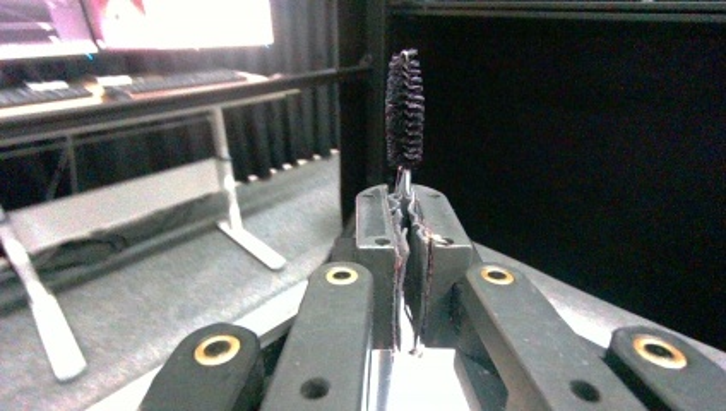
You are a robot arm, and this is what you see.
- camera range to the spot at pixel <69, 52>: 1.123 metres
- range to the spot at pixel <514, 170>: 1.198 metres
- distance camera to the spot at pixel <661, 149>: 0.912 metres
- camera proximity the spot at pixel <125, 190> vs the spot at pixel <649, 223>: the spot at pixel <649, 223>
